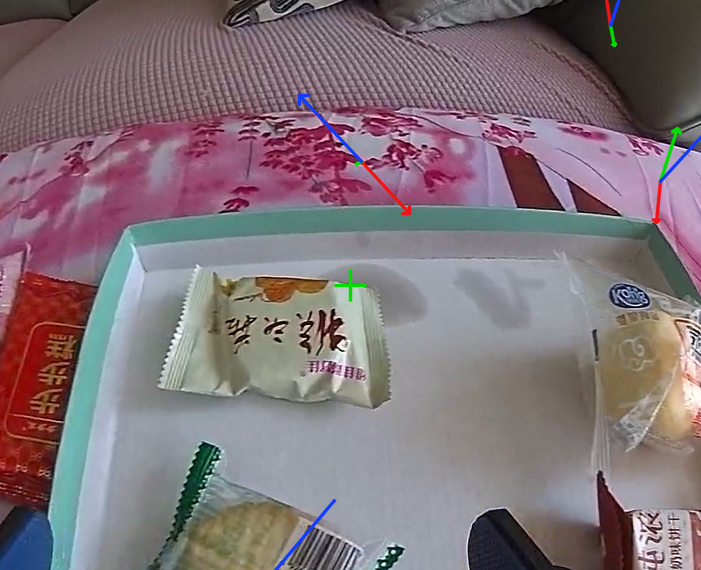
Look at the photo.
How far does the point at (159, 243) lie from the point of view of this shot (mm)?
234 millimetres.
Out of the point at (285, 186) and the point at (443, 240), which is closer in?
The point at (443, 240).
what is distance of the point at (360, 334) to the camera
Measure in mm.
203 millimetres.
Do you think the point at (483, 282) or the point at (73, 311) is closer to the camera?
The point at (73, 311).
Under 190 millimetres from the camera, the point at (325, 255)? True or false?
False.
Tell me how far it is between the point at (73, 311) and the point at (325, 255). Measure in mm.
126 millimetres.
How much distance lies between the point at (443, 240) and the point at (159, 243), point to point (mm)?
142 millimetres.
